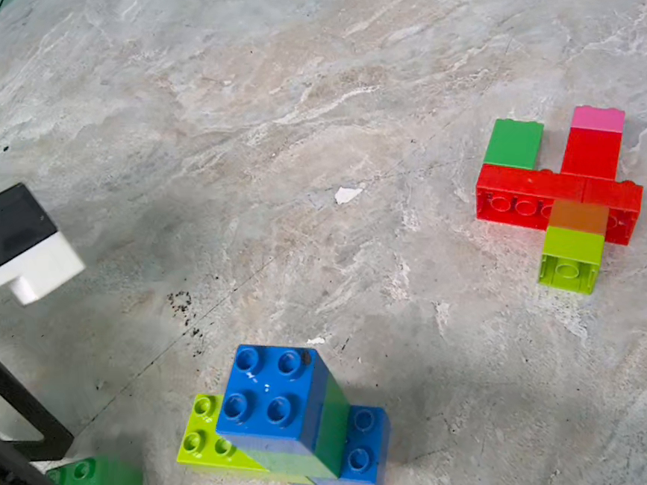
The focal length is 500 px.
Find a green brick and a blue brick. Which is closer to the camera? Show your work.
Green brick: at (570, 249), depth ≈ 29.4 cm
Blue brick: at (366, 445), depth ≈ 22.6 cm
Compare the depths: 22.6 < 29.4
Closer to the camera: blue brick
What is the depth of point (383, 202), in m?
0.373
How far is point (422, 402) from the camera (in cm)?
29.2
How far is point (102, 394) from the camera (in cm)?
32.6
